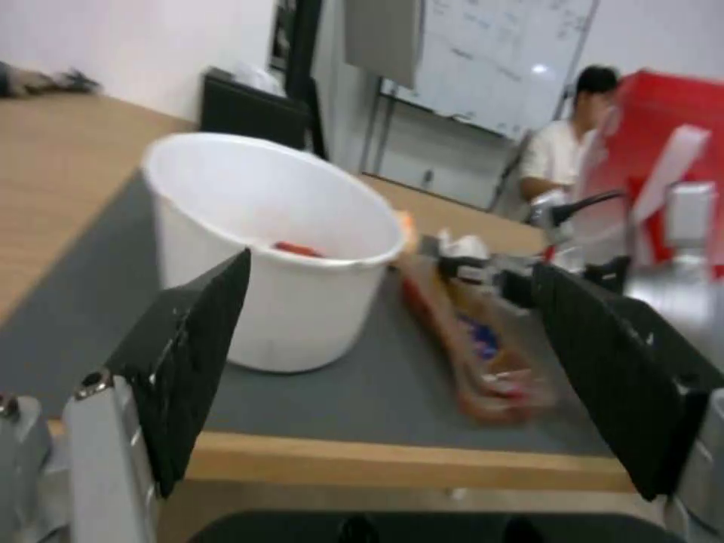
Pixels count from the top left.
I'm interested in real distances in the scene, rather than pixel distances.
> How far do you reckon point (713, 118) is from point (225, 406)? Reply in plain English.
Approximately 0.530 metres.
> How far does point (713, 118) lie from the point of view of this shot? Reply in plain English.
Close to 0.388 metres.
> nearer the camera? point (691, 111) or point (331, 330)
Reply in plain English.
That would be point (331, 330).
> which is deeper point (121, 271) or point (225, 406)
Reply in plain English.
I think point (121, 271).
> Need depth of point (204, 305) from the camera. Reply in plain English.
Roughly 0.095 metres.
